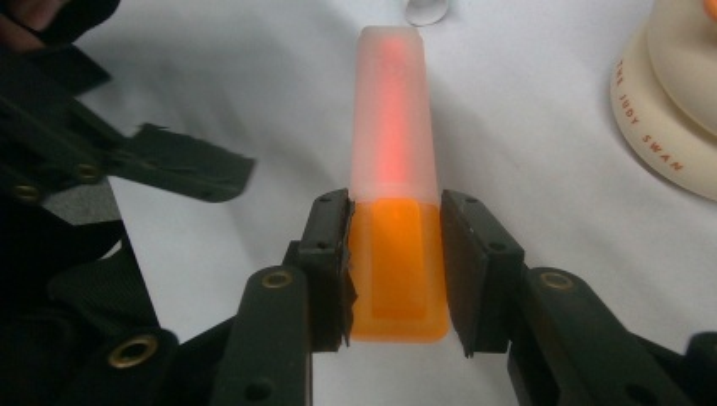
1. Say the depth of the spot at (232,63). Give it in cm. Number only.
23.6
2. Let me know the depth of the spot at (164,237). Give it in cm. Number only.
20.2
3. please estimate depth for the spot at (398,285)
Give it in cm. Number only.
7.7
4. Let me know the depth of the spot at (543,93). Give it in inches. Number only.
7.2
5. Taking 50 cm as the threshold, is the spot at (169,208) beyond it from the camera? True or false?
false
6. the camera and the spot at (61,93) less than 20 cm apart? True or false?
true
